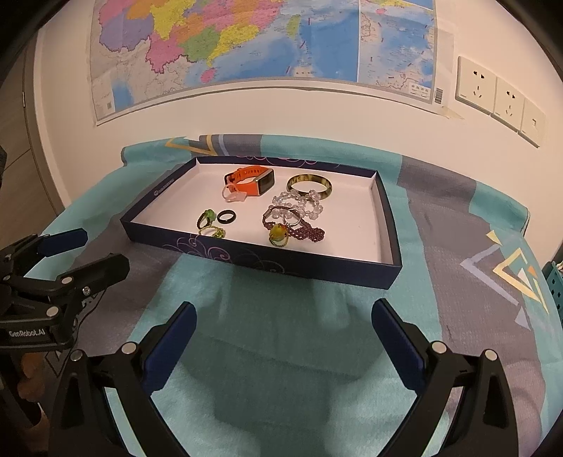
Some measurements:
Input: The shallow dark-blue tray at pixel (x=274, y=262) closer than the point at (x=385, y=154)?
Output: yes
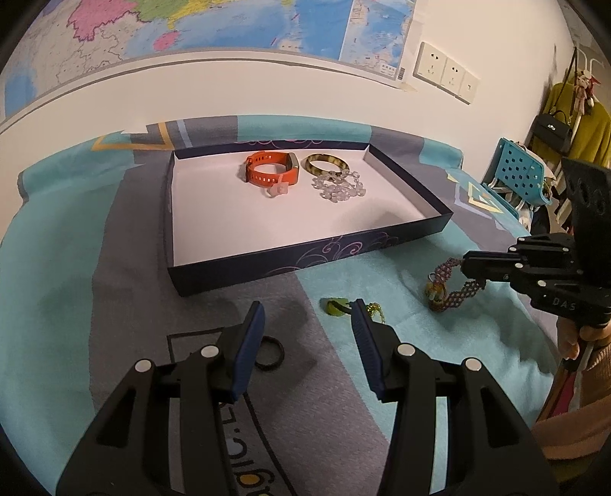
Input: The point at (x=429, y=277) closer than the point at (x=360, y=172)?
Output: yes
